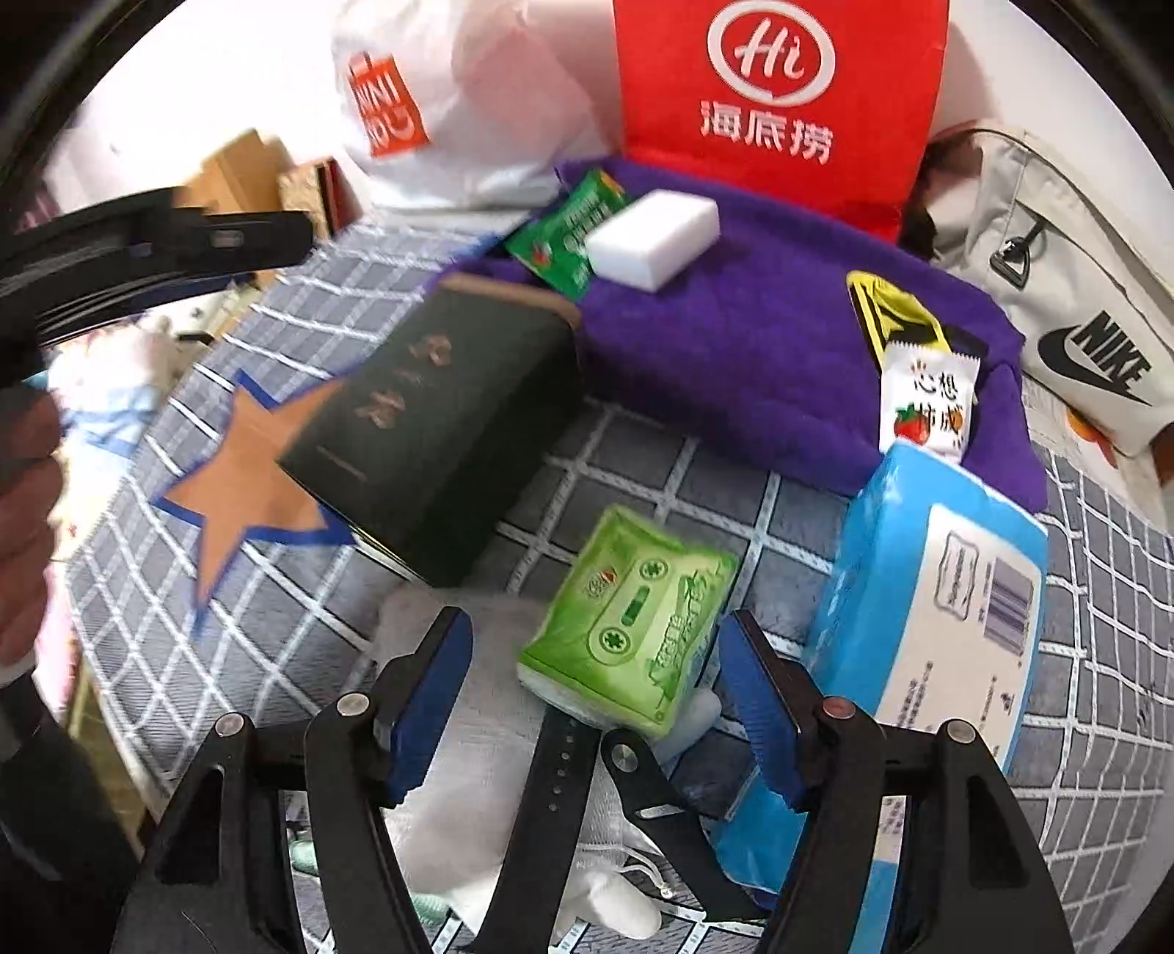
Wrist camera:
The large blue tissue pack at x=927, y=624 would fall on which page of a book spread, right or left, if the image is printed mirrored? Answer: left
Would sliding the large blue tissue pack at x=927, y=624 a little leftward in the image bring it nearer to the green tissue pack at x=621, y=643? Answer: yes
